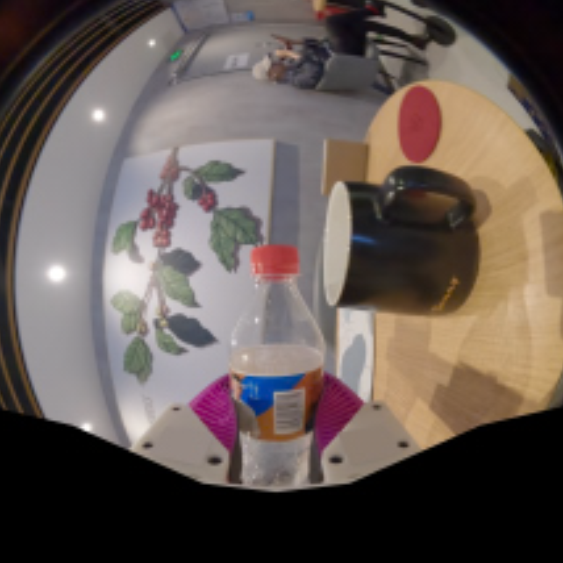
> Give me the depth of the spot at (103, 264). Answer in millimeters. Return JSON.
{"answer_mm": 1358}
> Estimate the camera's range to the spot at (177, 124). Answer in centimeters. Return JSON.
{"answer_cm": 135.8}
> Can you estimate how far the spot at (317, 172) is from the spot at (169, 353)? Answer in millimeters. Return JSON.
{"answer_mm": 1499}
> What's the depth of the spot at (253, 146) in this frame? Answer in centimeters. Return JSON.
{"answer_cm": 130.0}
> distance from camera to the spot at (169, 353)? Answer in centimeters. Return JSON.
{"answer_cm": 132.3}
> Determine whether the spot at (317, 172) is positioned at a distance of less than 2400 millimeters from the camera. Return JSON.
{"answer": true}
